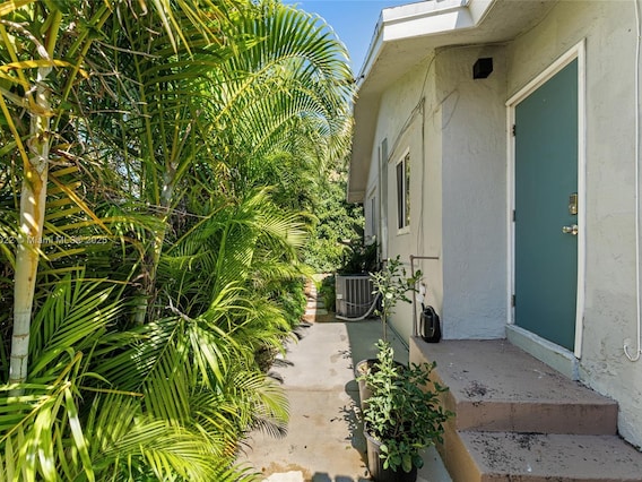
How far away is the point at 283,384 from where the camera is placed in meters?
3.77

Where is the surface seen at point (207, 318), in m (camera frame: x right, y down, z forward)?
(-0.70, 0.48, 1.97)

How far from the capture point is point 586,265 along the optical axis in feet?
7.35

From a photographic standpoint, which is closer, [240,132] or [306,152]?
[240,132]

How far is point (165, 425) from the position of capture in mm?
1578

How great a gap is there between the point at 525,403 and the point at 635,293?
940mm

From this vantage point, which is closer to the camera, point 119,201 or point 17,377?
point 17,377

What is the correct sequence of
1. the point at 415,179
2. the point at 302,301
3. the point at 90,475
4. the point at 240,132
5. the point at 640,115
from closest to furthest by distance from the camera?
the point at 90,475
the point at 640,115
the point at 240,132
the point at 415,179
the point at 302,301

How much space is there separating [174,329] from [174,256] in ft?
2.02

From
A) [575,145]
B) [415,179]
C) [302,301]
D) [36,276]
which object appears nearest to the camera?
[36,276]

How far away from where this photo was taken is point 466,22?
2906mm

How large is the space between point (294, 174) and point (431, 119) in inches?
80.0

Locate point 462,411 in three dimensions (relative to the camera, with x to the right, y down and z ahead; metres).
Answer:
(0.95, 1.14, 2.13)

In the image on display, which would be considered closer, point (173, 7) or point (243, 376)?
point (173, 7)

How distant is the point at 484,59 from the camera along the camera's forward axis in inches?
126

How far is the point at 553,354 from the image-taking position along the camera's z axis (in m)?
2.52

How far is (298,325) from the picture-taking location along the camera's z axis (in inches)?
241

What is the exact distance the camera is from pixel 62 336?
143 cm

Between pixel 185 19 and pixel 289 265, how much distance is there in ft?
6.95

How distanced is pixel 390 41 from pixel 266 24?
1.45 m

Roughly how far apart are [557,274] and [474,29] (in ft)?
7.60

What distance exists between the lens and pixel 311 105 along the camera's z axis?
11.2 ft

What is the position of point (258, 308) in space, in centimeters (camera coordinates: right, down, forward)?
(-52, 56, 267)
